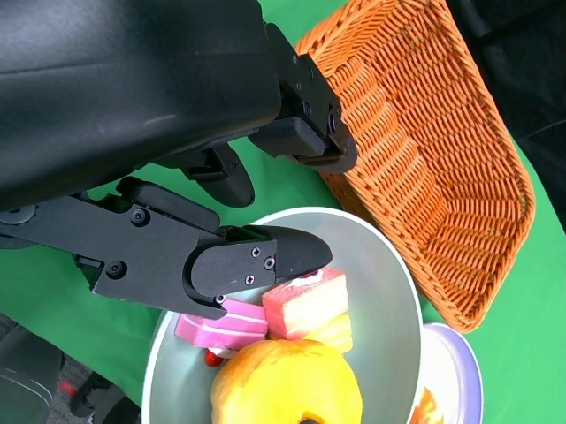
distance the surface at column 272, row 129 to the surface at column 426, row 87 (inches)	10.4
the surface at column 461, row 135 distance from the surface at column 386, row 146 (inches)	3.1
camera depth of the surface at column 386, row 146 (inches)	14.1
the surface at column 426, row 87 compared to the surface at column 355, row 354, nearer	surface at column 355, row 354
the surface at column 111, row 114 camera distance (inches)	2.5
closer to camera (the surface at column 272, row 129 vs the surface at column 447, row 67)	surface at column 272, row 129
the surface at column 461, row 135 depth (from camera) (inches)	14.1
